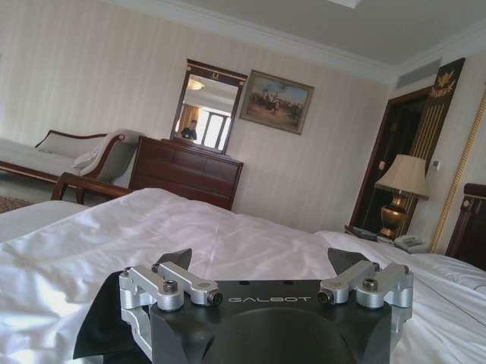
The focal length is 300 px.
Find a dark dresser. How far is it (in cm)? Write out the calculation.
Location: (194, 174)
Edges: (135, 161), (237, 183)
Size in pixels = √((237 - 135)² + (183 - 161)²) = 104 px
Real size ≈ 110.7 cm
Distance from the camera = focal length × real size / size in pixels = 300 × 110.7 / 104 = 319.3 cm
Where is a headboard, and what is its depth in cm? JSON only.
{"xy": [468, 240], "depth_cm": 196.0}
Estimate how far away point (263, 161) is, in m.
3.707
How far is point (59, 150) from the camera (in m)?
3.438
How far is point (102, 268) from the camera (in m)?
0.697
